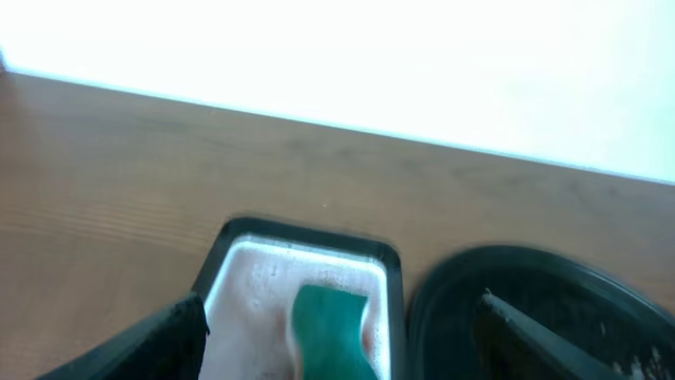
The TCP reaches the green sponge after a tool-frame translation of eleven millimetres left, one hundred fifty-five millimetres down and one hundred forty-eight millimetres forward.
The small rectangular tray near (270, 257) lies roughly two hundred seventy-nine millimetres from the fingertips.
